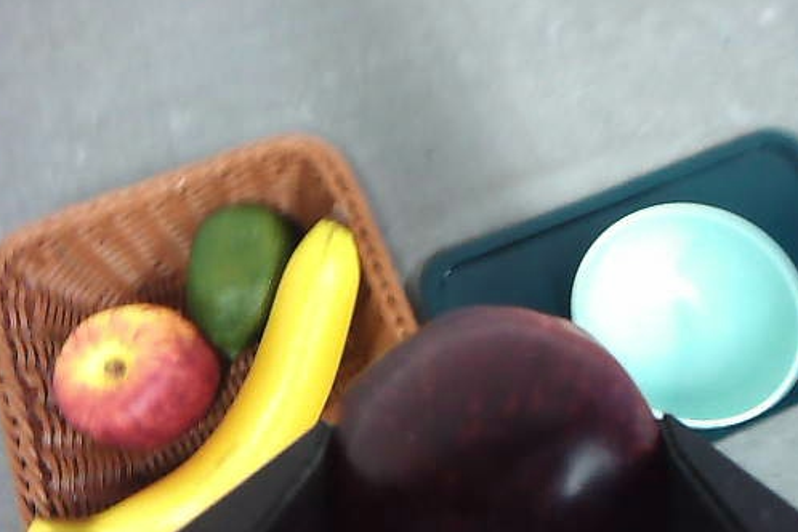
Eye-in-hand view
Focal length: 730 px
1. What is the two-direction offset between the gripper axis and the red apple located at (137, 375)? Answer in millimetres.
Left: 171mm / down: 98mm
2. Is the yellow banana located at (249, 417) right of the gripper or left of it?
Left
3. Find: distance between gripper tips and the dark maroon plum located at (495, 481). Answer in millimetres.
27mm
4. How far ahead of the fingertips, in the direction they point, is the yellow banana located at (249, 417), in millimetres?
206mm
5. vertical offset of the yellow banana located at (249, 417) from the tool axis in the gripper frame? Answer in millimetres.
Down: 126mm
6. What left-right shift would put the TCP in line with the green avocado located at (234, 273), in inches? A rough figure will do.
Left: 5in
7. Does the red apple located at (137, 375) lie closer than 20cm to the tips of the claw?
Nope
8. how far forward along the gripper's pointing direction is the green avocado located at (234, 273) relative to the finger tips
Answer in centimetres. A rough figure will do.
24cm
